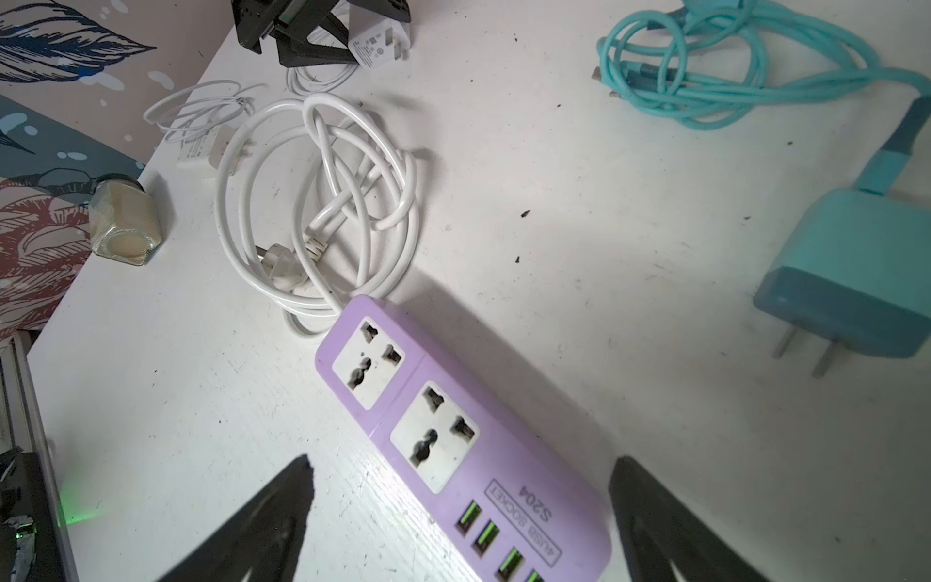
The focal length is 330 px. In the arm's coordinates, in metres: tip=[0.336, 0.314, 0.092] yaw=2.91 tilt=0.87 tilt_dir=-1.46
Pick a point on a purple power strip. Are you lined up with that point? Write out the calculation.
Purple power strip: at (519, 512)
Spot straight below the gripper: (507, 455)
Gap right in the picture ≈ 0.003 m
Gap up in the picture ≈ -0.019 m
Picture right, in the arm's axes = (cos(yaw), sin(yaw)) = (cos(2.91), sin(2.91)) = (-0.973, 0.230)
Picture up, in the arm's axes = (-sin(yaw), cos(yaw)) = (-0.230, -0.973)
Move = gap right · picture right + gap up · picture up = 0.003 · (-0.973, 0.230) + (-0.019) · (-0.230, -0.973) = (0.001, 0.019) m
Target = tip + move = (0.336, 0.314) + (0.001, 0.019) = (0.337, 0.333) m
Length of the move = √(0.001² + 0.019²) = 0.019 m
Lined up (within 0.02 m)? 0.019 < 0.02, so yes
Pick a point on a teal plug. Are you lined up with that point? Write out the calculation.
Teal plug: at (845, 283)
Spot straight below the gripper: (507, 455)
Gap right in the picture ≈ 0.123 m
Gap up in the picture ≈ 0.057 m
Picture right, in the arm's axes = (cos(yaw), sin(yaw)) = (cos(2.91), sin(2.91)) = (-0.973, 0.230)
Picture up, in the arm's axes = (-sin(yaw), cos(yaw)) = (-0.230, -0.973)
Move = gap right · picture right + gap up · picture up = 0.123 · (-0.973, 0.230) + 0.057 · (-0.230, -0.973) = (-0.133, -0.027) m
Target = tip + move = (0.336, 0.314) + (-0.133, -0.027) = (0.203, 0.287) m
Length of the move = √((-0.133)² + (-0.027)²) = 0.136 m
Lined up (within 0.02 m)? 0.136 ≥ 0.02, so no
